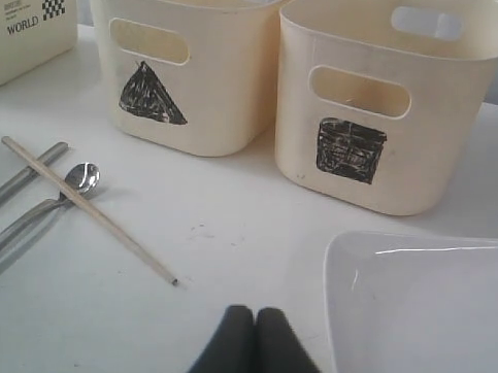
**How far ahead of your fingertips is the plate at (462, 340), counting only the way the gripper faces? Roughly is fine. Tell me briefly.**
Estimated 0.18 meters.

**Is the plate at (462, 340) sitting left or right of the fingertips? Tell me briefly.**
Right for the plate at (462, 340).

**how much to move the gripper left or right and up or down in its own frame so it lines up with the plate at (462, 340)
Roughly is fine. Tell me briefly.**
You'd move 0.14 meters right and 0.12 meters down.

